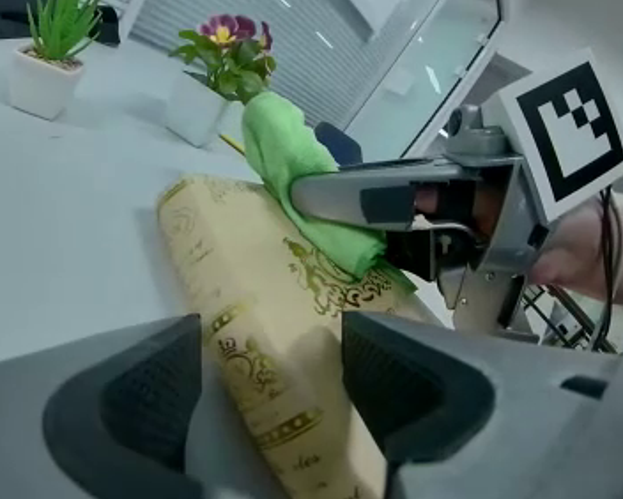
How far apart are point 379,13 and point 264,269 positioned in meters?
1.222

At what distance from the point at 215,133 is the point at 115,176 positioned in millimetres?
142

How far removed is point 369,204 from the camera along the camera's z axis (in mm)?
142

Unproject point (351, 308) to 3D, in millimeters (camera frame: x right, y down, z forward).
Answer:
(21, 32, 145)

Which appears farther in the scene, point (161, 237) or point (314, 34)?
point (314, 34)

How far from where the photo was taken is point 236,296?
0.108 m

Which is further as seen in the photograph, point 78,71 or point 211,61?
point 211,61

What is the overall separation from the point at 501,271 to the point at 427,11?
1.508 metres

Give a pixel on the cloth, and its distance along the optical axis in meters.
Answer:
(291, 163), 0.164 meters

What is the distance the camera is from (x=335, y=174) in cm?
15.2

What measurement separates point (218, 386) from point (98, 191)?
0.134 m

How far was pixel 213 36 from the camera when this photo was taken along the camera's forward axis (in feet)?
0.624

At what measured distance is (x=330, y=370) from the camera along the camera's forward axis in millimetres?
106

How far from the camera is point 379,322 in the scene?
87mm

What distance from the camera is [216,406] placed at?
0.108 m

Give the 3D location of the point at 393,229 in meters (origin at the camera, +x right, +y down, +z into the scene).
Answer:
(0.044, -0.010, 0.144)

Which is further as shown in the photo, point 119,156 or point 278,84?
point 278,84

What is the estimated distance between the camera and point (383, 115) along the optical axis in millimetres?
1716

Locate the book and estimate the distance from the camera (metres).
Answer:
[280,393], 0.095 metres
